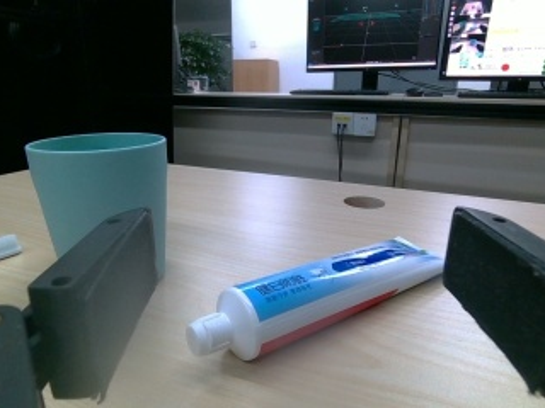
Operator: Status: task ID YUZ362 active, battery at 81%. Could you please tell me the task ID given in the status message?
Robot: YUZ362
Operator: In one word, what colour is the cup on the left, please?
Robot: Teal
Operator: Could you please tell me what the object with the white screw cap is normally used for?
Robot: Cleaning teeth
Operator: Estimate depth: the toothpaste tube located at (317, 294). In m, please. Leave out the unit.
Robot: 0.201
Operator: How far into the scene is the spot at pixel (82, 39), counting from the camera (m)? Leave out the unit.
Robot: 1.262
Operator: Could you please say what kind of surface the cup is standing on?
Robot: A light wooden tabletop
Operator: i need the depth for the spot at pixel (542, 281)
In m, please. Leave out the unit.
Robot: 0.064
